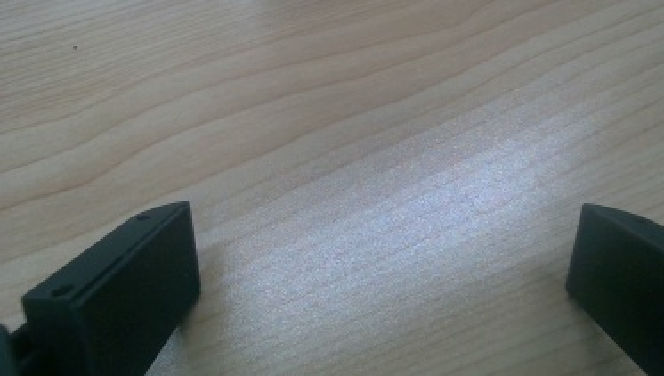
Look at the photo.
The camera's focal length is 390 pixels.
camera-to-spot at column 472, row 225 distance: 0.10 meters
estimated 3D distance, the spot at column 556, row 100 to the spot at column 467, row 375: 0.09 meters
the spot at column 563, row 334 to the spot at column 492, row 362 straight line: 0.02 meters
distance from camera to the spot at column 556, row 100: 0.12 meters
